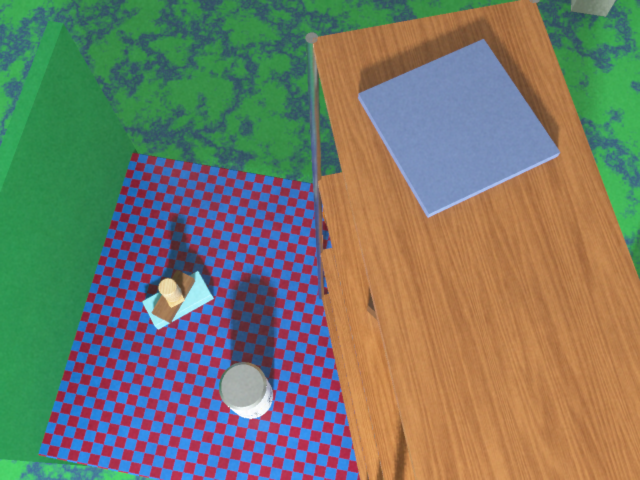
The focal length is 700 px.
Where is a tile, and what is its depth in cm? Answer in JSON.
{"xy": [457, 127], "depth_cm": 44.1}
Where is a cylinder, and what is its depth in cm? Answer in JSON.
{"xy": [170, 290], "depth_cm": 102.5}
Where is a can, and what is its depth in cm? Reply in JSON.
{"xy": [246, 390], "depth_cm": 95.0}
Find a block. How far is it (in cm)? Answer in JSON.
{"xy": [162, 303], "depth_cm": 107.6}
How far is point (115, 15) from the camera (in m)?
2.408
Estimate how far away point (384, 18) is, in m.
2.391
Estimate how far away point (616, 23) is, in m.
2.374
